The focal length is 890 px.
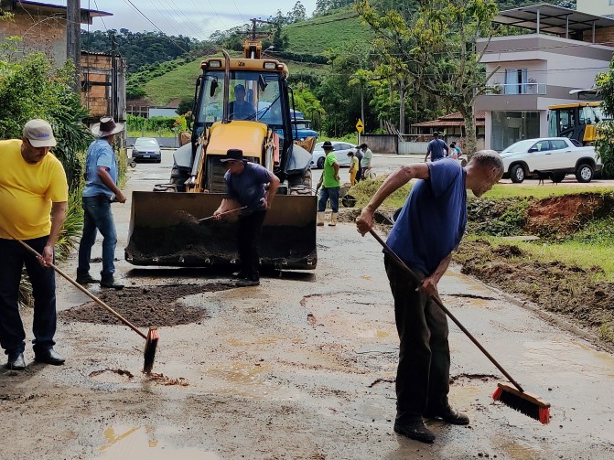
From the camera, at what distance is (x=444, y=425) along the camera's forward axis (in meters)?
5.67

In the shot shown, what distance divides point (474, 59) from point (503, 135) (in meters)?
19.5

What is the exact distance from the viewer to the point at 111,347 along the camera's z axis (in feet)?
23.5

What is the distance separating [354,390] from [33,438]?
230 centimetres

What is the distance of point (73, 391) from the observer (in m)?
5.89

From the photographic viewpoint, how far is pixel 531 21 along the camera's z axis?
54977mm

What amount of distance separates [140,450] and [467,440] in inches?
76.5

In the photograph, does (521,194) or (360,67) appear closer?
(521,194)

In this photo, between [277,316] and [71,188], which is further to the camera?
[71,188]

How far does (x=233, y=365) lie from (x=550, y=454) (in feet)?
8.46

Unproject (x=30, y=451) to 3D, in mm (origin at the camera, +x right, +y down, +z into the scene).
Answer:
(-1481, 1187, 4751)

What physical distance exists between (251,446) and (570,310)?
17.7 ft

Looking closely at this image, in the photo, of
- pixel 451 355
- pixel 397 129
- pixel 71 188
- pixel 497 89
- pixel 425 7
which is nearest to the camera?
pixel 451 355

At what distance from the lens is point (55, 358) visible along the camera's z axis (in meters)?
6.58

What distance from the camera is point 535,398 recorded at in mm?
5537

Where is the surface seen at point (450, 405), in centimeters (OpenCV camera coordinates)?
(98, 120, 612)

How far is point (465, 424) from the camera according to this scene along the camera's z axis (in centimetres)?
568

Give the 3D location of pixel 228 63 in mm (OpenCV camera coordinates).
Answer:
(-1146, -2424, 12993)

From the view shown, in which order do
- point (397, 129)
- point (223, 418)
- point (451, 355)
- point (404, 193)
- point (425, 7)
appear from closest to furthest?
point (223, 418), point (451, 355), point (404, 193), point (425, 7), point (397, 129)

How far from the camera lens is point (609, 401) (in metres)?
6.39

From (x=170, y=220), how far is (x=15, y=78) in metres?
2.53

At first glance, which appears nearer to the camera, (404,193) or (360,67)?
(404,193)

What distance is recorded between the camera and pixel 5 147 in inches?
248
